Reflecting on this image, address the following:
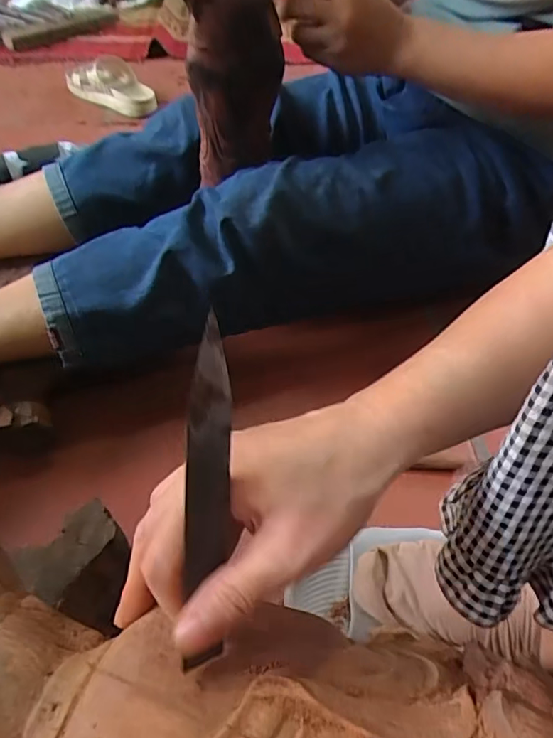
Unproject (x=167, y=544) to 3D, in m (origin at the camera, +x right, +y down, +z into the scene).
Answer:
(-0.043, 0.070, 0.202)

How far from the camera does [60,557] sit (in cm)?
33.7

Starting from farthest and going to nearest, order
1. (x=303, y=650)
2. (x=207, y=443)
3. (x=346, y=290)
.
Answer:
(x=346, y=290), (x=303, y=650), (x=207, y=443)

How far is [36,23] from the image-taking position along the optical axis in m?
1.269

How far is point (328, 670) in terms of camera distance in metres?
0.234

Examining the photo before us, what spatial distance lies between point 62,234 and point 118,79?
24.76 inches

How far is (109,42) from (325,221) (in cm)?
106.1

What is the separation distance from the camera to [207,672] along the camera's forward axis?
8.65 inches

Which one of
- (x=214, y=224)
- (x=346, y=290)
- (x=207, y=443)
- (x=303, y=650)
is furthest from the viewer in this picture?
(x=346, y=290)

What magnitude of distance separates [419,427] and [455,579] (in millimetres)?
109

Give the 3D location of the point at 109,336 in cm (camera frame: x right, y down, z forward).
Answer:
(-15.9, -3.1, 48.6)

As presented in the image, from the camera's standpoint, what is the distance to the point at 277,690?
0.220 meters

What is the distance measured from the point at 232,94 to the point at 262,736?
19.34 inches

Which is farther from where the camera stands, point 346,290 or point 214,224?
point 346,290

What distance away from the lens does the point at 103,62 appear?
1.001m

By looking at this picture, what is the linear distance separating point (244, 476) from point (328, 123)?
546mm

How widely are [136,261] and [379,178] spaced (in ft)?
0.837

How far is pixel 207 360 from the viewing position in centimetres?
18.3

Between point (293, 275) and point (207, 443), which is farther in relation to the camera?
point (293, 275)

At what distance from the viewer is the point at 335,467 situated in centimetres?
20.9

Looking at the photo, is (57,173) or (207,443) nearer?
(207,443)

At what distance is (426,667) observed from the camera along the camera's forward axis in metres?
0.265

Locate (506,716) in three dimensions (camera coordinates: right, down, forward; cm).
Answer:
(9.9, 14.9, 21.9)
